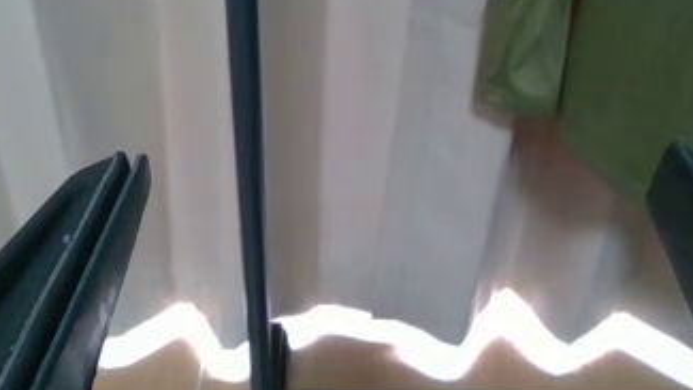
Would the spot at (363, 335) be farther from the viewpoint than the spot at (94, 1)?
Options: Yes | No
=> Yes
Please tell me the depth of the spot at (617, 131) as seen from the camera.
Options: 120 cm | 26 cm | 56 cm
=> 56 cm
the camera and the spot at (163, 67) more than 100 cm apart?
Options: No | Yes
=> No
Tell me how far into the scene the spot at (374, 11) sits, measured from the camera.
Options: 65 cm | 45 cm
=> 65 cm
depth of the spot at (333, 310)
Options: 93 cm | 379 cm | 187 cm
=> 93 cm
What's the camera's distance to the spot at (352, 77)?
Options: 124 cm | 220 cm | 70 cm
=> 70 cm
